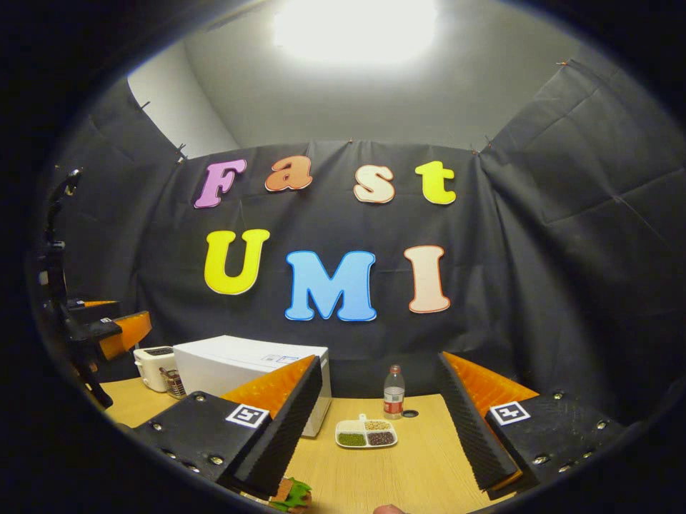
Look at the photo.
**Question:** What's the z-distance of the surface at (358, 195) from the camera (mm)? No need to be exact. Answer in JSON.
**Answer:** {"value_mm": 994}

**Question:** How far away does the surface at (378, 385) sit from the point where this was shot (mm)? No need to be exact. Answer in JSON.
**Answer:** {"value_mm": 746}

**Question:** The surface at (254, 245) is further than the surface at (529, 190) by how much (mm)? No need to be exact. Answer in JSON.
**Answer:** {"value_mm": 320}

